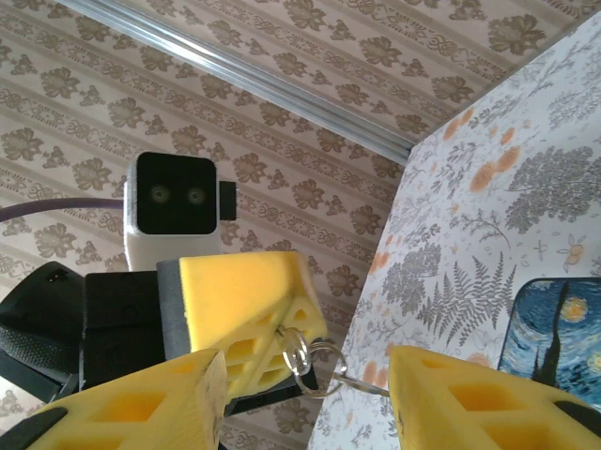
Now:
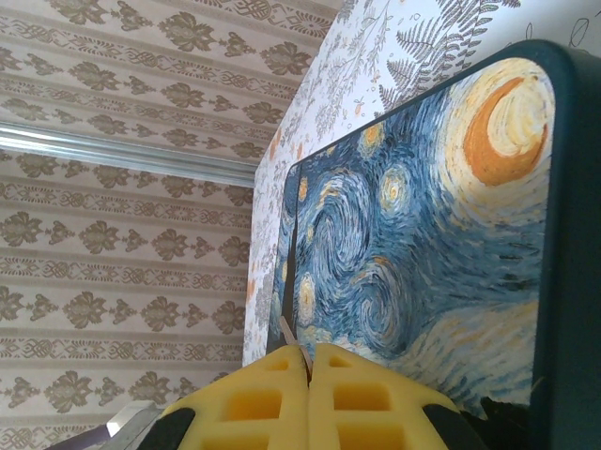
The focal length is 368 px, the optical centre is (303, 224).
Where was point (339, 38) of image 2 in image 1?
out of view
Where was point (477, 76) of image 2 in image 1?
moved
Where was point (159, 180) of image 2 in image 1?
[314, 130]
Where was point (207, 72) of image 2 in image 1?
[418, 31]
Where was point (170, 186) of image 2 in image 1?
[323, 138]
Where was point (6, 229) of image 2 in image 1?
[177, 137]
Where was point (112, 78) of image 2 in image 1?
[320, 18]
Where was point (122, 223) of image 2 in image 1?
[271, 161]
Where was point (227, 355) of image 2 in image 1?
[330, 316]
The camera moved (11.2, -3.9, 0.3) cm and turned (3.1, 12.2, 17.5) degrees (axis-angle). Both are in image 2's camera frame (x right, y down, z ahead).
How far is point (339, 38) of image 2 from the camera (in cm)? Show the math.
Match in image 1: out of view, so can't triangulate
Depth by eye ≈ 38.2 cm
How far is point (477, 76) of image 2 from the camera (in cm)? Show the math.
Match in image 1: it moved, so can't triangulate
Depth by eye ≈ 7.8 cm
